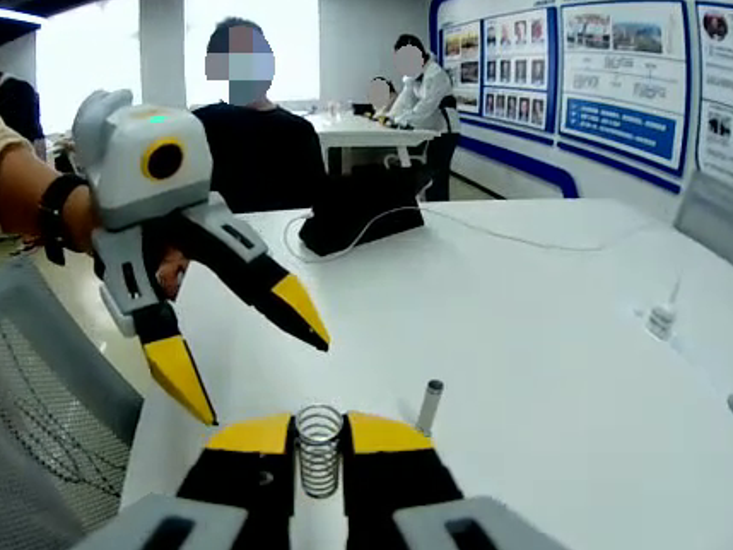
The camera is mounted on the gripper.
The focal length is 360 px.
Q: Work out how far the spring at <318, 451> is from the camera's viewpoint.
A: That's 11.2 cm.
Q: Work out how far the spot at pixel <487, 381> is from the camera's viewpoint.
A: That's 30.9 cm.
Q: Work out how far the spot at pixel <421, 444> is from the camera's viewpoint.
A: That's 8.6 cm.
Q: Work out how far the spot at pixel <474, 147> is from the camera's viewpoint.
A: That's 364.5 cm.
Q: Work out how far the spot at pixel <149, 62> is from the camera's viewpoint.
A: That's 328.2 cm.
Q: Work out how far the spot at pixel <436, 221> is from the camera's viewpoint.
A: That's 66.3 cm.
